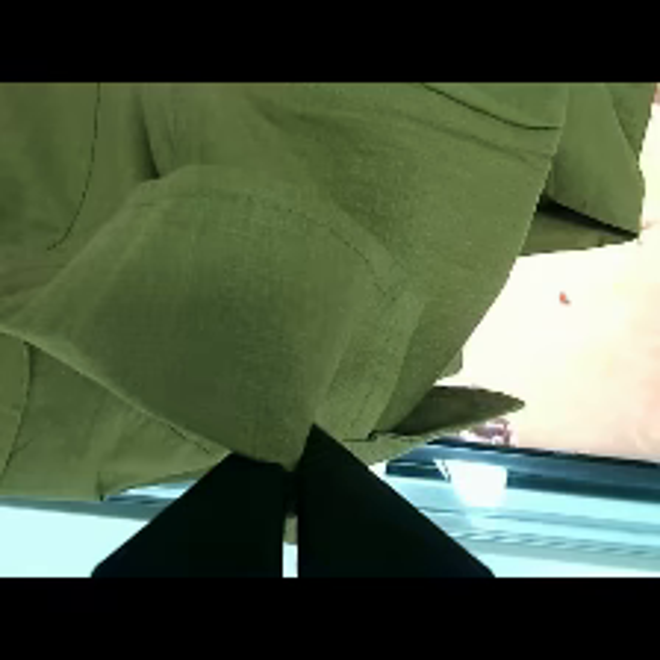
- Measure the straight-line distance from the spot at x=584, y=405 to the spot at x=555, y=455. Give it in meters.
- Going straight from the spot at x=584, y=405 to the spot at x=555, y=455 covers 0.036 meters.
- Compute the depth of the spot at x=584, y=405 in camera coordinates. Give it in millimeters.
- The distance between the lens and the spot at x=584, y=405 is 403 millimeters.
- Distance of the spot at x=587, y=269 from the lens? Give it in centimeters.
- From the lens, the spot at x=587, y=269 is about 37.4 centimeters away.
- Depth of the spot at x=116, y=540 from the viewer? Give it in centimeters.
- The spot at x=116, y=540 has a depth from the camera of 44.7 centimeters.
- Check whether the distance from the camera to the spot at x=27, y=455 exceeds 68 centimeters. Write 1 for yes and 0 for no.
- 0
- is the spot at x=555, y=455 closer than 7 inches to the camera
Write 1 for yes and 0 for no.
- 0
